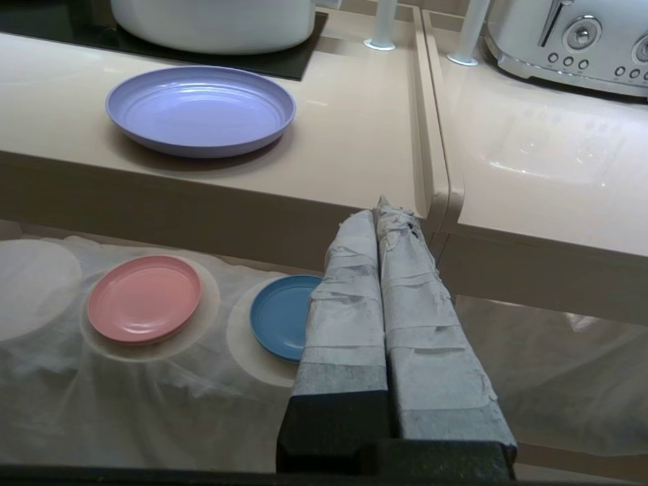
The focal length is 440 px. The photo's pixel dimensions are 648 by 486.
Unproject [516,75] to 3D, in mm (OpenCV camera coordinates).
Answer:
(328, -286, 725)

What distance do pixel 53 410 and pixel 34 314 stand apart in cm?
17.1

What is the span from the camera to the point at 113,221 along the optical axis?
18.10 inches

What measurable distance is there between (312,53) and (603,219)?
1.590 ft

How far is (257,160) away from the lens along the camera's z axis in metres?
0.453

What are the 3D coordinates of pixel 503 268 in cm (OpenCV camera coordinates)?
(18.2, 2.6, 43.1)

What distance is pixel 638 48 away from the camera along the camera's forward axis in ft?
2.126

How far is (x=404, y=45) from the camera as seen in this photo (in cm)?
76.9

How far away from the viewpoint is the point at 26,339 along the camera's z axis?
29.66 inches

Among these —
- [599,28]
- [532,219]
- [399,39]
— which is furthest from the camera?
[399,39]

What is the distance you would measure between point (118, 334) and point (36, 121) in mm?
407

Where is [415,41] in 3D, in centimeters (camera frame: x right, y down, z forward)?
(15.4, -33.7, 72.0)

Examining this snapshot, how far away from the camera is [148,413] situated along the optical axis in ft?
2.477

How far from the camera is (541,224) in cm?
41.9

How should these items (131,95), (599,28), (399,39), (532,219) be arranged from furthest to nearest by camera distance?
(399,39)
(599,28)
(131,95)
(532,219)

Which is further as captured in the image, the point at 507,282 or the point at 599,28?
the point at 599,28

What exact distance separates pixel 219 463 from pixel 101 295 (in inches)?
14.67

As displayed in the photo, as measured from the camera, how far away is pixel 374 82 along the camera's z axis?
63.3 centimetres

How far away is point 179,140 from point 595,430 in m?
0.843

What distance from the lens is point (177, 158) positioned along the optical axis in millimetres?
439

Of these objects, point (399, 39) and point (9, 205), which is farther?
point (399, 39)

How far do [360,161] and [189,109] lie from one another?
0.212m

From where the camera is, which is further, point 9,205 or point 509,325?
point 509,325
